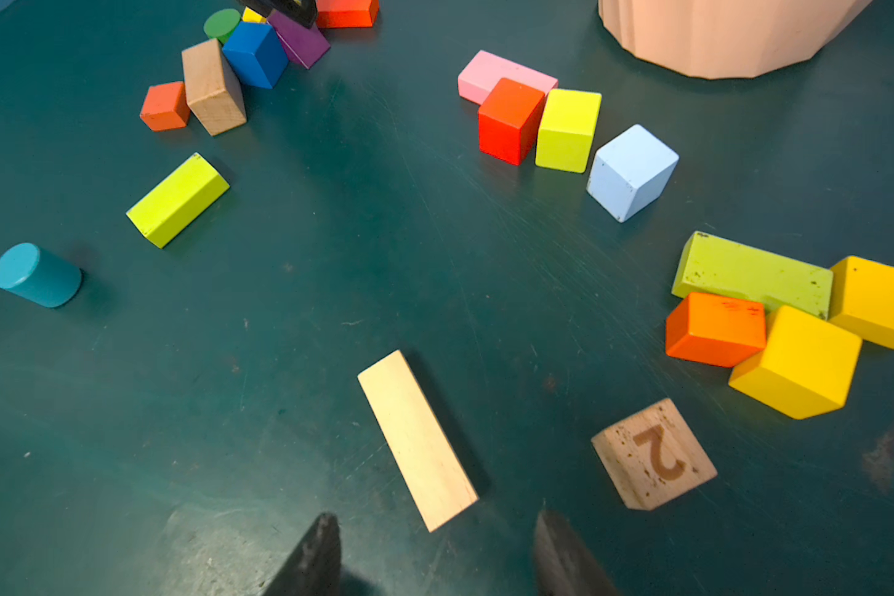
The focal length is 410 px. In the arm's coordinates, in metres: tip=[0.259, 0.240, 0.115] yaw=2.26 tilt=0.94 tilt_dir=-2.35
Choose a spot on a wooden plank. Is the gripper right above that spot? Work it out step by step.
Wooden plank: at (430, 468)
Going straight down, the gripper lands at: (463, 535)
Gap right in the picture ≈ -0.012 m
Gap up in the picture ≈ 0.024 m
Picture right, in the arm's axes = (cos(yaw), sin(yaw)) = (cos(2.26), sin(2.26)) = (-0.636, 0.772)
Picture up, in the arm's axes = (-sin(yaw), cos(yaw)) = (-0.772, -0.636)
Move = gap right × picture right + gap up × picture up = -0.012 × (-0.636, 0.772) + 0.024 × (-0.772, -0.636) = (-0.011, -0.025) m
Target = tip + move = (0.259, 0.240) + (-0.011, -0.025) = (0.248, 0.215) m
Length of the move = √((-0.011)² + (-0.025)²) = 0.027 m
Lined up (within 0.02 m)? 0.027 ≥ 0.02, so no
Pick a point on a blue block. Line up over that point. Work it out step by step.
Blue block: at (635, 163)
Going straight down, the gripper lands at: (463, 535)
Gap right in the picture ≈ 0.099 m
Gap up in the picture ≈ 0.163 m
Picture right, in the arm's axes = (cos(yaw), sin(yaw)) = (cos(2.26), sin(2.26)) = (-0.636, 0.772)
Picture up, in the arm's axes = (-sin(yaw), cos(yaw)) = (-0.772, -0.636)
Move = gap right × picture right + gap up × picture up = 0.099 × (-0.636, 0.772) + 0.163 × (-0.772, -0.636) = (-0.189, -0.027) m
Target = tip + move = (0.259, 0.240) + (-0.189, -0.027) = (0.070, 0.213) m
Length of the move = √((-0.189)² + (-0.027)²) = 0.191 m
Already lined up (within 0.02 m)? 0.191 ≥ 0.02, so no
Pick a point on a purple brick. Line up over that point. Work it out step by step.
Purple brick: at (303, 42)
Going straight down, the gripper lands at: (463, 535)
Gap right in the picture ≈ -0.113 m
Gap up in the picture ≈ 0.319 m
Picture right, in the arm's axes = (cos(yaw), sin(yaw)) = (cos(2.26), sin(2.26)) = (-0.636, 0.772)
Picture up, in the arm's axes = (-sin(yaw), cos(yaw)) = (-0.772, -0.636)
Move = gap right × picture right + gap up × picture up = -0.113 × (-0.636, 0.772) + 0.319 × (-0.772, -0.636) = (-0.174, -0.290) m
Target = tip + move = (0.259, 0.240) + (-0.174, -0.290) = (0.085, -0.050) m
Length of the move = √((-0.174)² + (-0.290)²) = 0.338 m
Already lined up (within 0.02 m)? 0.338 ≥ 0.02, so no
